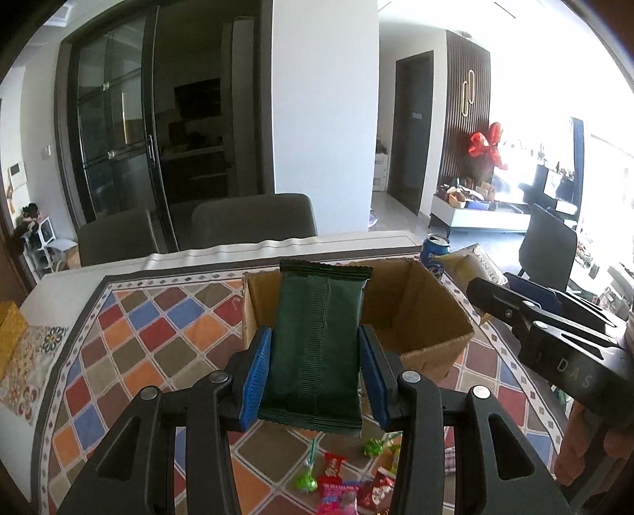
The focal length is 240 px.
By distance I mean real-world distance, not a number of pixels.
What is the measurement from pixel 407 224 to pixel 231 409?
9.113 feet

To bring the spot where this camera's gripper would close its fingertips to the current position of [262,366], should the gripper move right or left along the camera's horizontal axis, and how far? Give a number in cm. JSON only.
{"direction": "left", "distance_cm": 2.1}

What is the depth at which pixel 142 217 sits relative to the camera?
2.221ft

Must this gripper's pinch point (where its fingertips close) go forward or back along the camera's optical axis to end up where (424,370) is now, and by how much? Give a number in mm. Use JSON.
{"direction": "forward", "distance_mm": 90}

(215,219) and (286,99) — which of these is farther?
(286,99)

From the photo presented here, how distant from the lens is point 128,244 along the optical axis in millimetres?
668

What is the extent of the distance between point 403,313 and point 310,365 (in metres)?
0.298

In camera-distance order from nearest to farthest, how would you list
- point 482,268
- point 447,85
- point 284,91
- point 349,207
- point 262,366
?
point 262,366 < point 482,268 < point 284,91 < point 349,207 < point 447,85

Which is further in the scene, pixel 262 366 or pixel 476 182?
pixel 476 182

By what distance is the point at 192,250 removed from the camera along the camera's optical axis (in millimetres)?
642

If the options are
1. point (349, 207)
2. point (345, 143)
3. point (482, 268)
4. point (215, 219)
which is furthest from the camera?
point (349, 207)

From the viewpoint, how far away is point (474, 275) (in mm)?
138

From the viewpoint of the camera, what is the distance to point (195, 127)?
263.7 cm

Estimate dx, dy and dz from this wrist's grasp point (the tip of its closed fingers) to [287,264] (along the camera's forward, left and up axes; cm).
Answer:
(0.6, 1.5, 3.8)

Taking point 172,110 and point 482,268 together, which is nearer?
point 482,268

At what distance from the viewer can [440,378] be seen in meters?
0.253

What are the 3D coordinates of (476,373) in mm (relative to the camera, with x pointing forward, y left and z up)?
(316, -274, -176)

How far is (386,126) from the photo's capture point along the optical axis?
306.0 cm

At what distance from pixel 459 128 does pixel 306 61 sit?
186.2 cm

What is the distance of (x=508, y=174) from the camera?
83.94 inches

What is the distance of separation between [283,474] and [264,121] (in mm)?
1374

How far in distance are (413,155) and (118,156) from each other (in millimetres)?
3239

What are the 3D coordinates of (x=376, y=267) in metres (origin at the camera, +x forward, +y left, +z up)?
(0.317, -0.083, 0.002)

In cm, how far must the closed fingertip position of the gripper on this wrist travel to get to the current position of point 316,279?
3.0

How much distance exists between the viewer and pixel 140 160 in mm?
1152

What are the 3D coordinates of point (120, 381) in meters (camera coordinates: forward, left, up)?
(0.287, 0.333, -0.194)

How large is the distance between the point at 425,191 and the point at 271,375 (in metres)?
2.902
